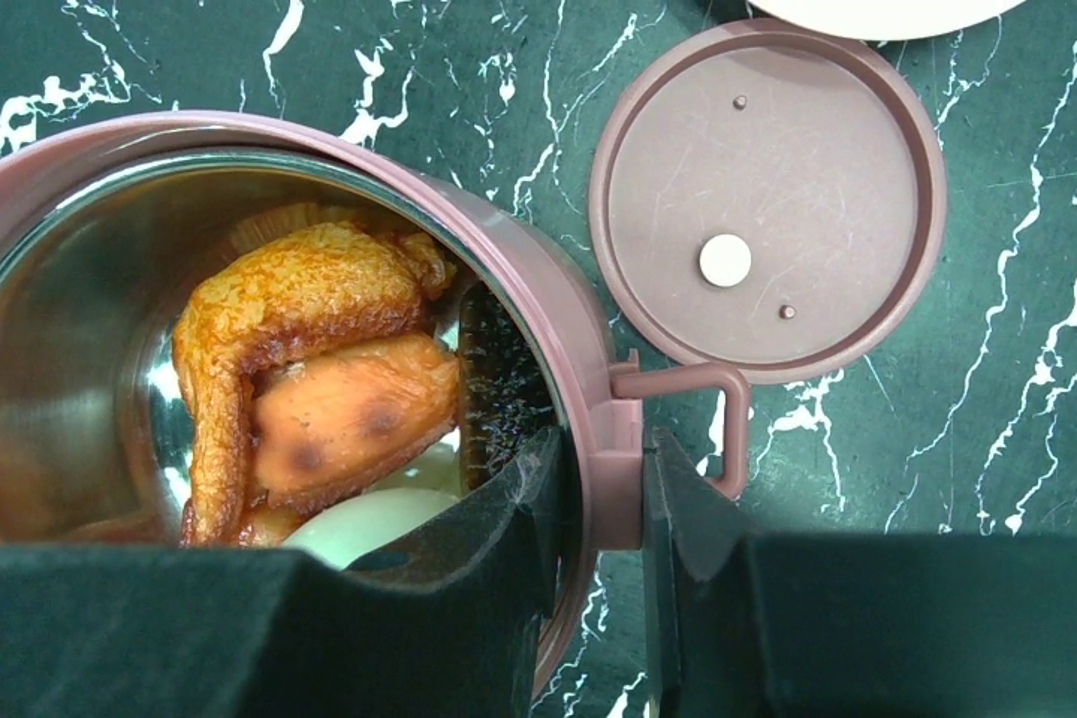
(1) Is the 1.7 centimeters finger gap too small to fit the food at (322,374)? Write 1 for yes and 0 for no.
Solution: 1
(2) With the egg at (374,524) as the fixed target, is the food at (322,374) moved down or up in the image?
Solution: down
